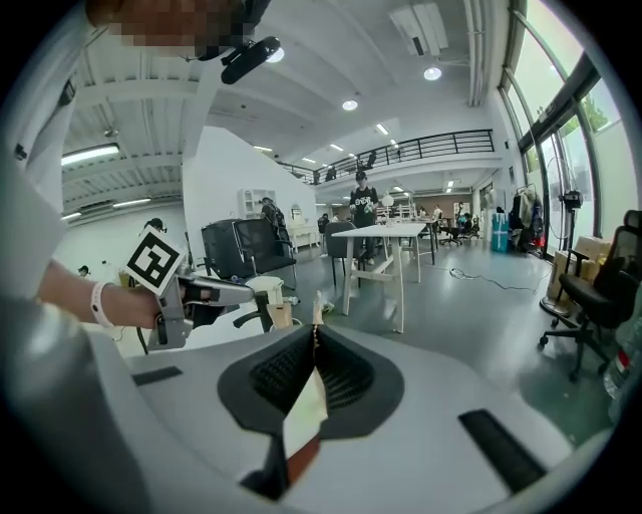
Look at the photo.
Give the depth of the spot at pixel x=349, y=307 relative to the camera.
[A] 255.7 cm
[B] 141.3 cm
B
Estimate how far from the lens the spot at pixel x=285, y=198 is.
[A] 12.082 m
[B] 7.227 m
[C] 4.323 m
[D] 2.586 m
C
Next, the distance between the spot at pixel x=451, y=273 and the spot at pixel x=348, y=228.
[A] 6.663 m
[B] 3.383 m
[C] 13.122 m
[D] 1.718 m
D
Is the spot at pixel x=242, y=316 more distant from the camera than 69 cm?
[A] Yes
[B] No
B
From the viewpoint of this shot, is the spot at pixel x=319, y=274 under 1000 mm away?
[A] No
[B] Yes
A
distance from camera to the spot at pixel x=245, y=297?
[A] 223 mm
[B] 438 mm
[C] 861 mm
A
